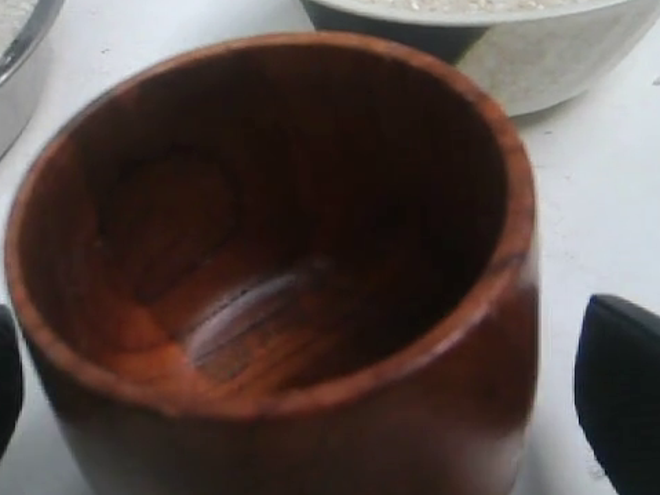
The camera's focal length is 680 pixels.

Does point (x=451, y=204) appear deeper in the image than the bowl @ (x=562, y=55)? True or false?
false
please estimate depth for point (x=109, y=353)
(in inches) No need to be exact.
4in
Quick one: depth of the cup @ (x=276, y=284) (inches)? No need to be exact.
5in
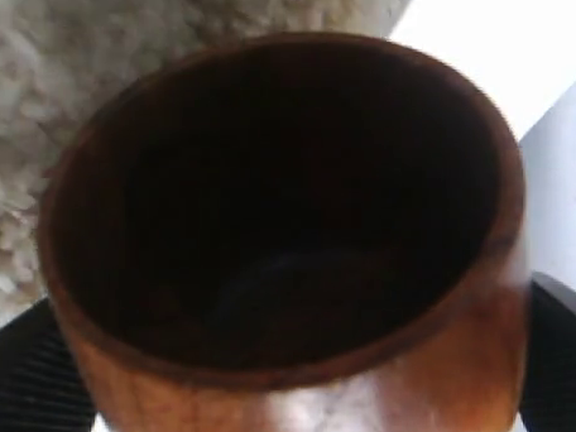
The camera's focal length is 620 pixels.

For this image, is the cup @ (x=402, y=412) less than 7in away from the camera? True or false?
true
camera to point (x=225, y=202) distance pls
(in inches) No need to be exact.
5in
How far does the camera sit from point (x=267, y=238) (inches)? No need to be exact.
5in
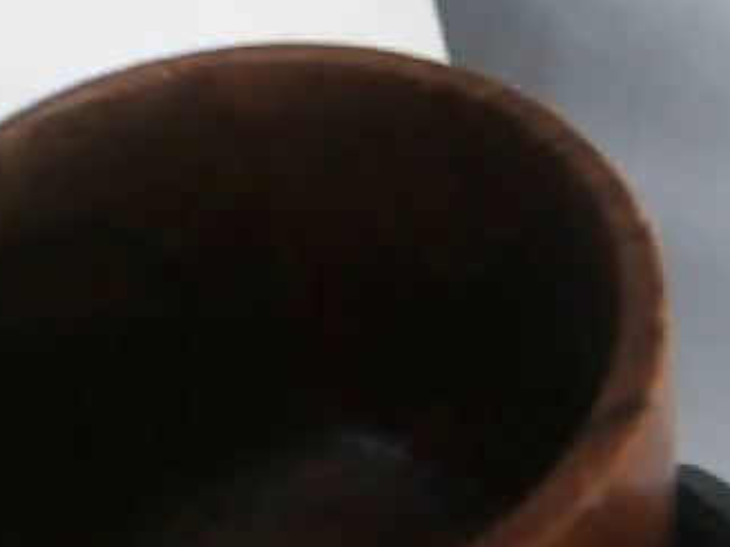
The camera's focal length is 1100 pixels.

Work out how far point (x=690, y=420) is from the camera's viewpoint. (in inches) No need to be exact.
26in
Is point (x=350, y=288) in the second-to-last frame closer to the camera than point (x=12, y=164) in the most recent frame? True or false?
false
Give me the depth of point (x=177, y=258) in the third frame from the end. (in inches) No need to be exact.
5in
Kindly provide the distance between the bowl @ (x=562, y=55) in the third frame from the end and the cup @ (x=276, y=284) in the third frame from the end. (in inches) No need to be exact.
3in
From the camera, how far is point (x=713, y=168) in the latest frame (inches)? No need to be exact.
26in
